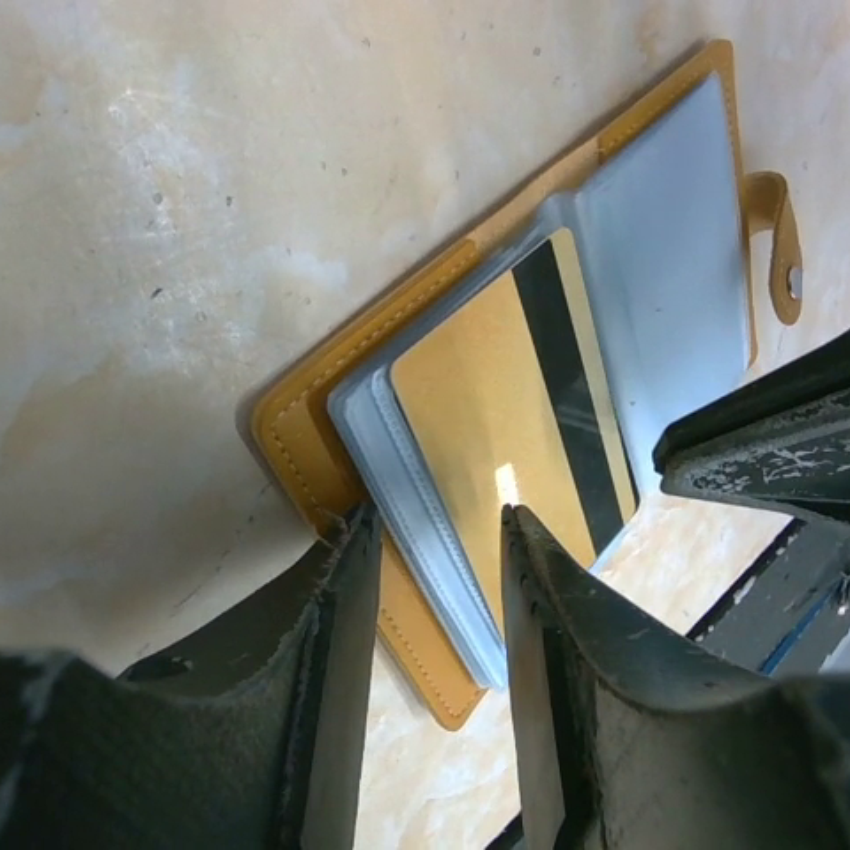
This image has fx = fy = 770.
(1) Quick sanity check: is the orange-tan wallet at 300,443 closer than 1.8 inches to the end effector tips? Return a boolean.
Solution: True
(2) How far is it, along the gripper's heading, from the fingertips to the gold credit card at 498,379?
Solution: Roughly 27 millimeters.
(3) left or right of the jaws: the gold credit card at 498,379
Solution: Looks like right.
